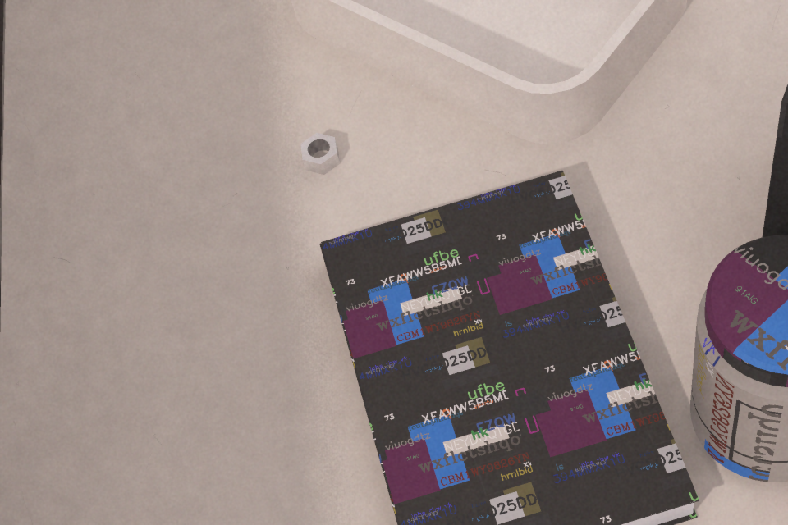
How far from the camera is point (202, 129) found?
80.1 cm

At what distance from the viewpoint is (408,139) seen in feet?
2.544

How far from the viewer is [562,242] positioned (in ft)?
2.300

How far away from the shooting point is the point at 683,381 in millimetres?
673

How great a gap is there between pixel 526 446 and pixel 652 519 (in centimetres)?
6.5

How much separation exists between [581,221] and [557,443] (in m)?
0.123

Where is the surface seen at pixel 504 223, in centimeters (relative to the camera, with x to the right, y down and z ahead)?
(5.6, -2.0, 71.2)

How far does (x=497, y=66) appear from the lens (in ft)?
2.593

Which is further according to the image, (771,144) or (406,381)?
(771,144)

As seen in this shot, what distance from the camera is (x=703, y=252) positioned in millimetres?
710

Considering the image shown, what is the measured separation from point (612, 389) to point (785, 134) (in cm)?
14.8

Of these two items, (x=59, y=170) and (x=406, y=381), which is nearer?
(x=406, y=381)

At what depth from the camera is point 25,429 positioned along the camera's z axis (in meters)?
0.711

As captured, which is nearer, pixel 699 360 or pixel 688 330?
pixel 699 360

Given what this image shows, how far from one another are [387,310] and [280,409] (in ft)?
0.238

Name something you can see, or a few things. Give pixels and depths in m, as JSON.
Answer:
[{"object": "nut", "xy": [317, 146], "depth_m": 0.776}]

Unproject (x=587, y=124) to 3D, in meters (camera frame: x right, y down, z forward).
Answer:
(0.104, -0.075, 0.754)

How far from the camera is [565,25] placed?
2.623ft
